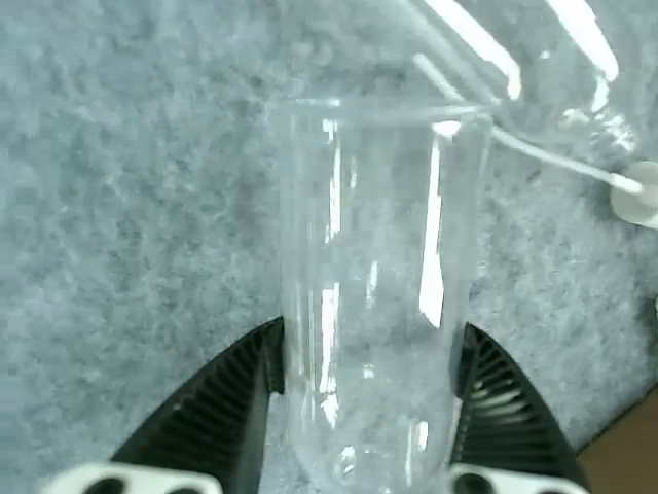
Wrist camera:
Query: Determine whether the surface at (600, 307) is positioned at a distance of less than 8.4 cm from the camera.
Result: no
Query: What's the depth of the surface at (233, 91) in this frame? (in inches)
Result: 4.9 in
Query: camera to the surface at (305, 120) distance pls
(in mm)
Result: 131 mm
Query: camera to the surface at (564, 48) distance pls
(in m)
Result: 0.163 m
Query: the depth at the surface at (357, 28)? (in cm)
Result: 13.3 cm
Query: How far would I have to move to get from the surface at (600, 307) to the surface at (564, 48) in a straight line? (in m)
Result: 0.107 m
